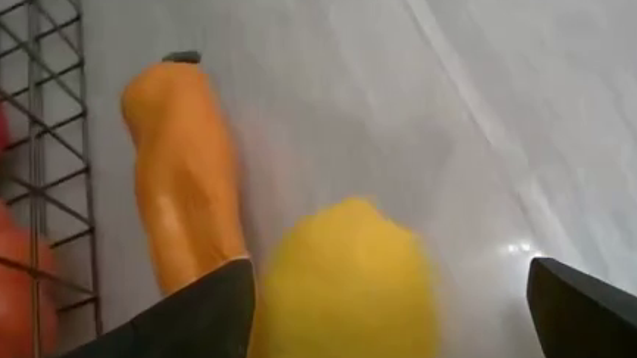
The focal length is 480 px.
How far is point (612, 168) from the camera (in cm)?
14.7
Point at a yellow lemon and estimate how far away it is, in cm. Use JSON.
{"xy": [342, 323], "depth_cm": 11.0}
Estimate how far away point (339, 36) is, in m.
0.189
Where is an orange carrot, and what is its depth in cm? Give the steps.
Location: (184, 184)
Endpoints: (135, 183), (237, 166)
Size in the image = sqrt((237 - 135)^2 + (183 - 166)^2) = 103 px
Actual size: about 3.4 cm
Distance from the camera = focal length * actual size / size in the image = 480 * 3.4 / 103 = 15.8 cm
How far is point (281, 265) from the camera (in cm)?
11.9
